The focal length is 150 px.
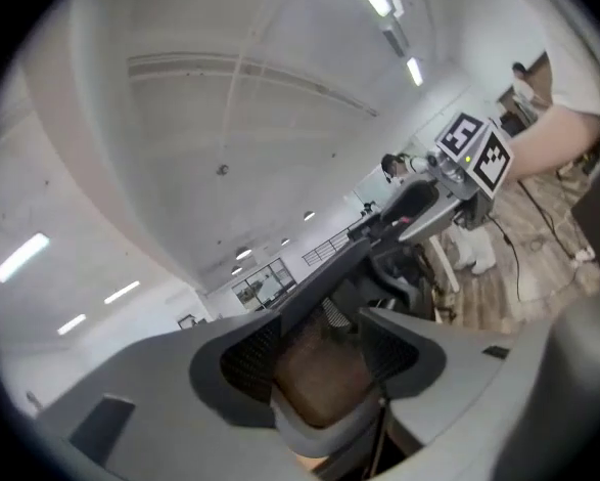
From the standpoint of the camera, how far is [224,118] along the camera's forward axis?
1743 mm

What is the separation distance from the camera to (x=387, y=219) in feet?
0.730

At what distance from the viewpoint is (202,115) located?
1499 millimetres

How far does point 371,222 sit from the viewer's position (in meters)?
0.951

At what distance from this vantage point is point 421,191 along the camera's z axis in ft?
0.637

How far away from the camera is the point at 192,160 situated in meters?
2.021

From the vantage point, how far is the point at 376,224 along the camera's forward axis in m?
0.937

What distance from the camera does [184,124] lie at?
1.442m
